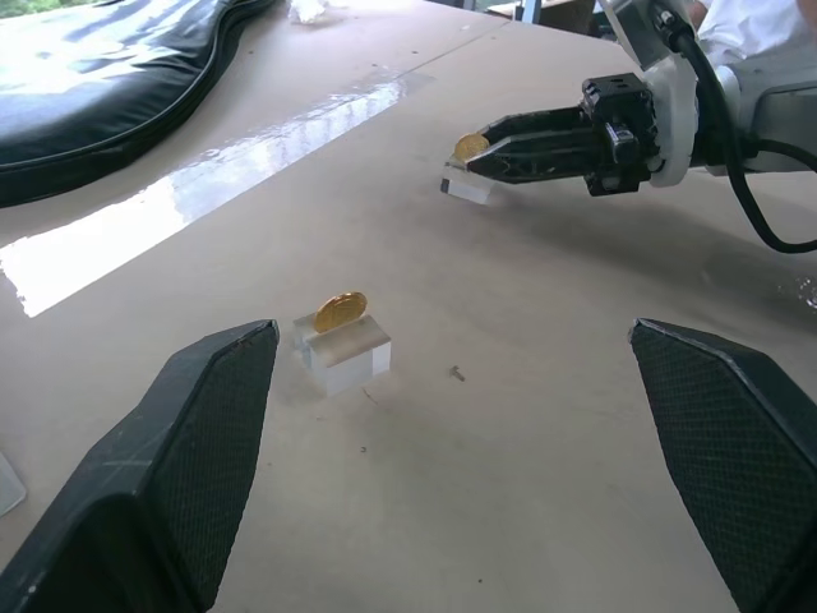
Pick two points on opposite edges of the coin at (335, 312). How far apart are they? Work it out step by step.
Actual size: about 2.2 cm
Endpoints: (314, 321), (367, 299)
Size in pixels = sqrt((367 - 314)^2 + (321 - 299)^2) = 57 px
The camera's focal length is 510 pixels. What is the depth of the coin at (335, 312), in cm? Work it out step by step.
Depth = focal length * actual size / size in pixels = 510 * 2.2 / 57 = 19.7 cm
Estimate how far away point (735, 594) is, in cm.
6.8
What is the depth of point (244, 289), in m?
0.235
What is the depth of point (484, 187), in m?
0.297
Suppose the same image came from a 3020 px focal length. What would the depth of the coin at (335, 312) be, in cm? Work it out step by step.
Depth = focal length * actual size / size in pixels = 3020 * 2.2 / 57 = 116.6 cm
